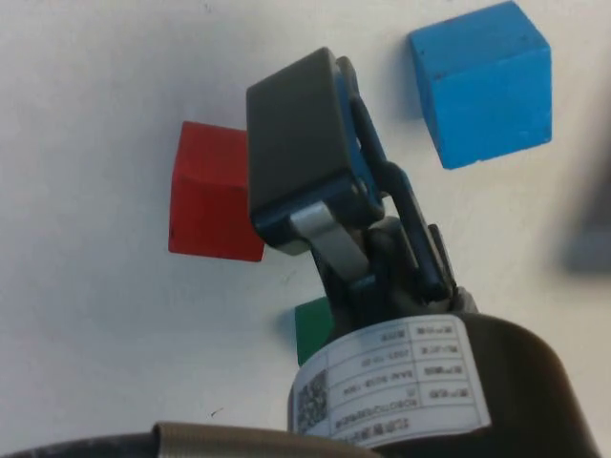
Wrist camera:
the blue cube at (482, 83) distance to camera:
0.245 meters.
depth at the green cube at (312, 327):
0.391 meters.
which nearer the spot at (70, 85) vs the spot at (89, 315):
The spot at (70, 85).
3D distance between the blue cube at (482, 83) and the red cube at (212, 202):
0.134 meters.
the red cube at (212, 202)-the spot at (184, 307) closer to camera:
The red cube at (212, 202).
